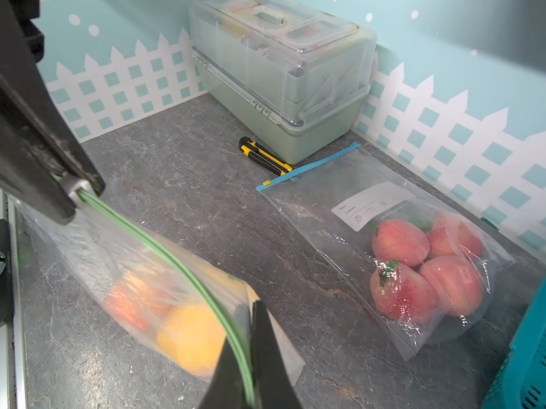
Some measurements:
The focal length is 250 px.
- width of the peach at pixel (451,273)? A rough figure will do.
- approximately 6 centimeters
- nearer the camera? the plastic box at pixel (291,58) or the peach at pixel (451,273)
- the peach
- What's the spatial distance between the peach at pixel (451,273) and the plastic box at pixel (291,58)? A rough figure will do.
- approximately 37 centimeters
